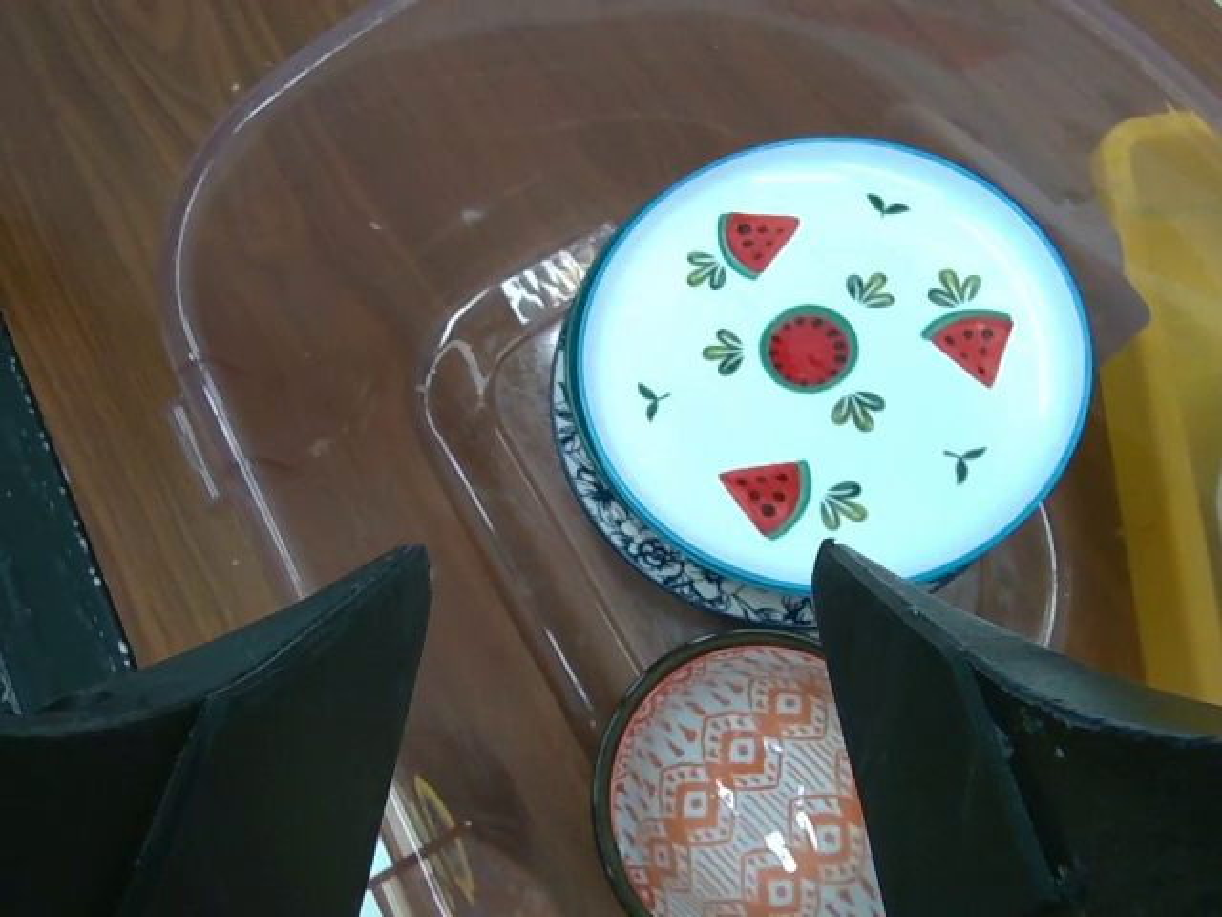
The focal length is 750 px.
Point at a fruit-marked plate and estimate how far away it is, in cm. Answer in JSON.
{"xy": [833, 339], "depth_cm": 32.1}
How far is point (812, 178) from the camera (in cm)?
34.0
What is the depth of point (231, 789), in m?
0.075
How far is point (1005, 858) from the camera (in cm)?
7.4
